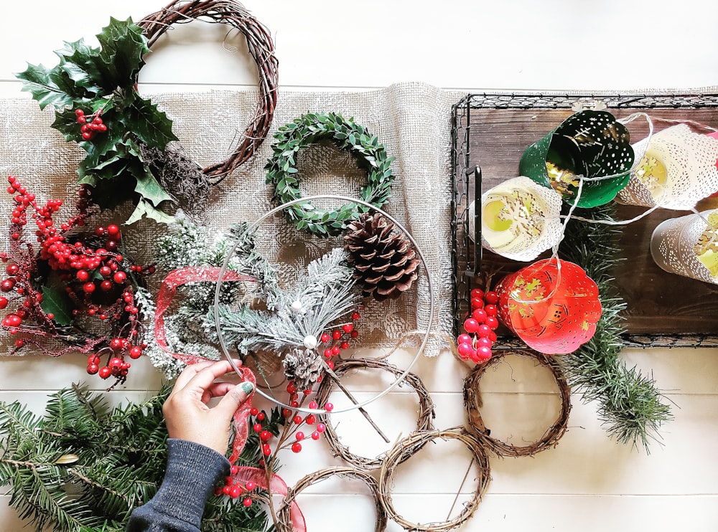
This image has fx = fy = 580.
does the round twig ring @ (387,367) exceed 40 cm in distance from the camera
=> yes
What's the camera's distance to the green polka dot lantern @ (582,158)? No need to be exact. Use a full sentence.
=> The camera's distance to the green polka dot lantern @ (582,158) comes out to 74 cm.
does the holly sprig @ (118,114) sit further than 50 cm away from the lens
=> yes
